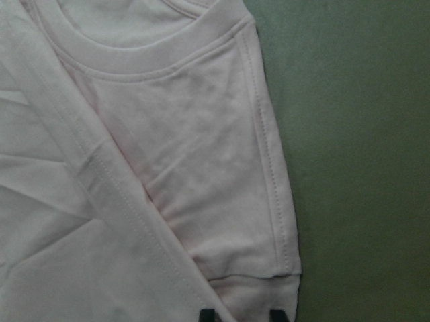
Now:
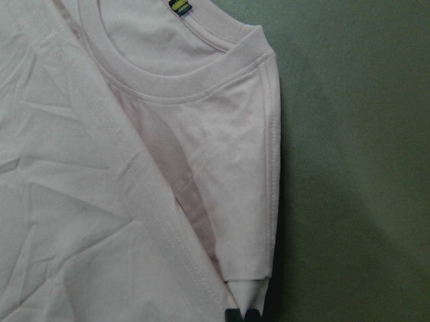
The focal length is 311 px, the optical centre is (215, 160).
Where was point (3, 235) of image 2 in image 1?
out of view
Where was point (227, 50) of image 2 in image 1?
[197, 16]
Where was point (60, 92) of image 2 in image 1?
[9, 74]
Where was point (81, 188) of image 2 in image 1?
[32, 184]
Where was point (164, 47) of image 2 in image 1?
[122, 15]
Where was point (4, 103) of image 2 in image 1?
out of view
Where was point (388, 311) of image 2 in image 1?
out of view
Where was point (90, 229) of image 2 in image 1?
[42, 231]
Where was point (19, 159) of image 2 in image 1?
out of view
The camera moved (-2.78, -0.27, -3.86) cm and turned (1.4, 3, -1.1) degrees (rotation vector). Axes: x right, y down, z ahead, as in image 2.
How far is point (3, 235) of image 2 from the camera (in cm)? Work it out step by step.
In image 1: out of view, so can't triangulate
Depth by eye ≈ 23.5 cm
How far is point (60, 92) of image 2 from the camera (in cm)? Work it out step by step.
In image 1: (9, 74)
Lens distortion: small
With the camera's turn undone = (9, 74) rotated by (-1.4, -3, 1.1) degrees = (-12, 75)
Disparity in x = -12 − 60 = -72 px
Pixels from centre = -12 − 215 = -227 px
Depth = (focal length × move right − pixels from centre × move ahead) / disparity = (311 × (-2.78) − (-227) × (-3.86)) / (-72) = (-864.58 − 876.22) / (-72) = -1740.8 / (-72) = 24.2 cm
